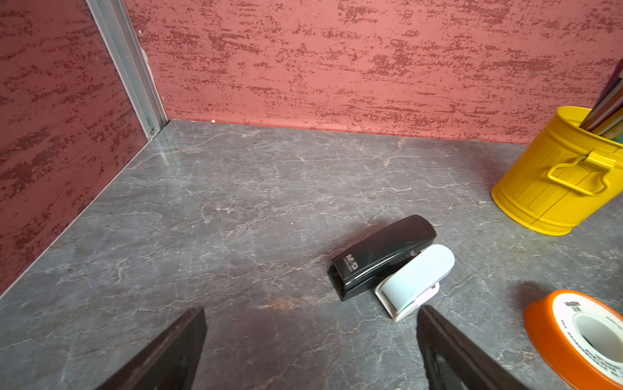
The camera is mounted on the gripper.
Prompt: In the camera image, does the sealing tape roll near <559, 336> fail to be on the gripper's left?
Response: Yes.

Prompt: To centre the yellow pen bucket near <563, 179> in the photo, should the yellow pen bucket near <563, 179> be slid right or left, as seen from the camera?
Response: Left.

